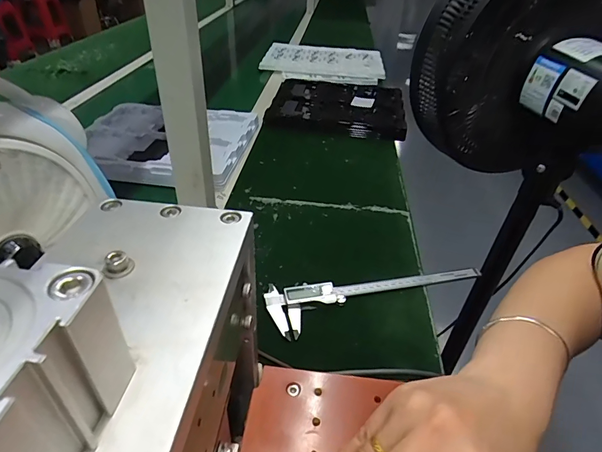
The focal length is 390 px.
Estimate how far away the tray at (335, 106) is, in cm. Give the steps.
Edge pixels: (265, 112), (406, 124)
Actual size ≈ 35.6 cm
Apparent size = √((406 − 265)² + (124 − 112)²) = 142 px
Depth = focal length × actual size / apparent size = 390 × 35.6 / 142 = 97.8 cm
